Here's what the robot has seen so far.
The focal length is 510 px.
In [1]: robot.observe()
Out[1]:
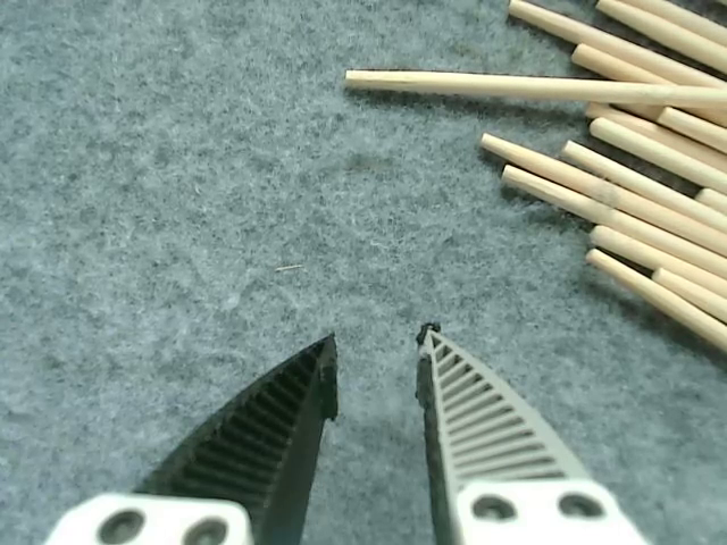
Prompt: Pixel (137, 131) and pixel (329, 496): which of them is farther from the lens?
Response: pixel (137, 131)

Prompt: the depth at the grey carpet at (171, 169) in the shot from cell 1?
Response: ~15.3 cm

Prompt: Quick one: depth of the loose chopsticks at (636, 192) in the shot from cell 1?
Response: ~14.1 cm

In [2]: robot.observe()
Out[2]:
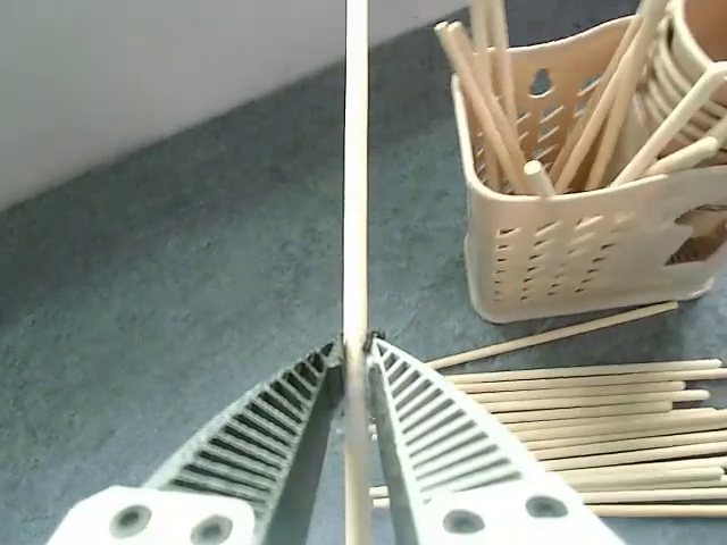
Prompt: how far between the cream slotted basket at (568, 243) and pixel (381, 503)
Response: ~18.2 cm

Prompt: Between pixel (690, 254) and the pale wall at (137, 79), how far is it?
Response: ~40.3 cm

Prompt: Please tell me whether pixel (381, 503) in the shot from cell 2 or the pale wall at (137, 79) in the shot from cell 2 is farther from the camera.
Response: the pale wall at (137, 79) in the shot from cell 2

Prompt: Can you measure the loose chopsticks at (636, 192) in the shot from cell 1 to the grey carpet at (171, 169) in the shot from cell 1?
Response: ~13.3 cm

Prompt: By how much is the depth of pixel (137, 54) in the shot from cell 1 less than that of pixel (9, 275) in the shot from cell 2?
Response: 27.6 cm

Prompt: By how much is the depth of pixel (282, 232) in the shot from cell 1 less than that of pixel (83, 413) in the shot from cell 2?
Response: 22.4 cm

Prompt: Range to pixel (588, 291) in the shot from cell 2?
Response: ~29.1 cm

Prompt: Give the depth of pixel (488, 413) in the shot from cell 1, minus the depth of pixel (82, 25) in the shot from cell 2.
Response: -27.2 cm

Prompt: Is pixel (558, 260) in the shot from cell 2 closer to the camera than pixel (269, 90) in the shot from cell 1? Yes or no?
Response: no

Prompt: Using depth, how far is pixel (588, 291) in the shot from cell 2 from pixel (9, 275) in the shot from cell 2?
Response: ~45.1 cm

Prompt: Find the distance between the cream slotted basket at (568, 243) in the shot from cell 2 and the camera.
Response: ~22.8 cm

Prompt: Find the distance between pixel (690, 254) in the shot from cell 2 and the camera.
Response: ~26.4 cm

